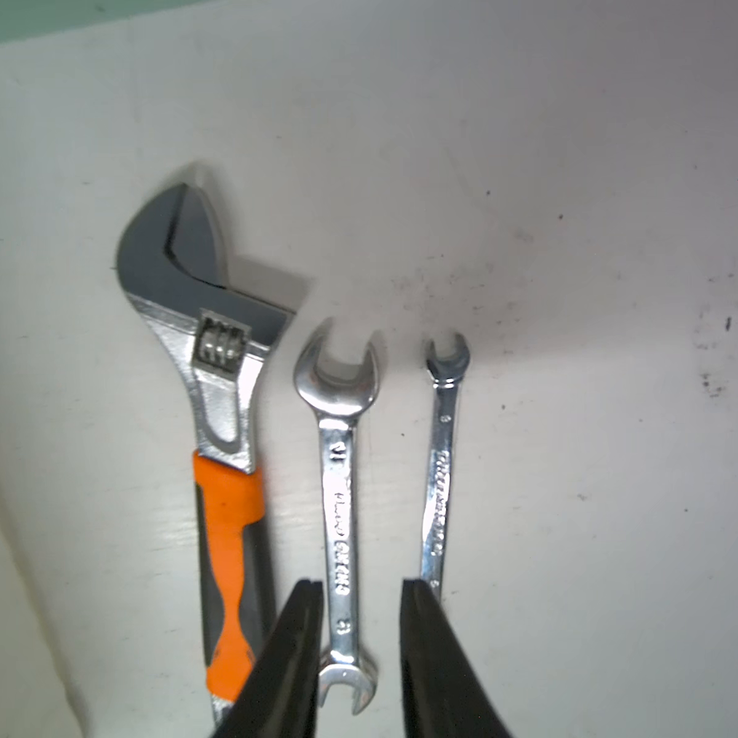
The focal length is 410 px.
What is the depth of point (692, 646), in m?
0.17
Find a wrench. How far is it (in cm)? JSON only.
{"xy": [338, 478], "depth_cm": 15.1}
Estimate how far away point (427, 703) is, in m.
0.06
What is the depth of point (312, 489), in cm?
15.6
